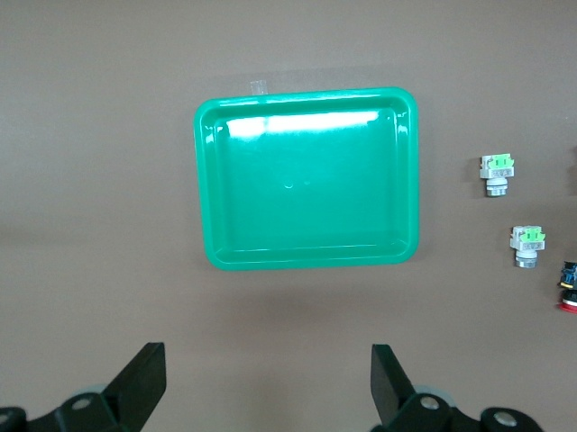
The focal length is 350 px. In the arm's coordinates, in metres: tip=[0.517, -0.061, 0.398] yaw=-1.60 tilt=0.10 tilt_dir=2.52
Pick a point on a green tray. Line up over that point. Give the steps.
Green tray: at (309, 175)
Where the gripper would land: (298, 215)
Error right in the image ≈ 0.018 m
Error up in the image ≈ 0.066 m
Image right, in the arm's axes = (cos(yaw), sin(yaw)) = (cos(-1.60), sin(-1.60)) = (-0.029, -1.000)
Image up, in the arm's axes = (-sin(yaw), cos(yaw)) = (1.000, -0.029)
Move = error right × image right + error up × image up = 0.018 × (-0.029, -1.000) + 0.066 × (1.000, -0.029) = (0.065, -0.020) m
Target = tip + move = (0.517, -0.061) + (0.065, -0.020) = (0.582, -0.081) m
Distance to move = √(0.065² + (-0.020)²) = 0.068 m
Already lined up (within 0.02 m)? 0.068 ≥ 0.02, so no
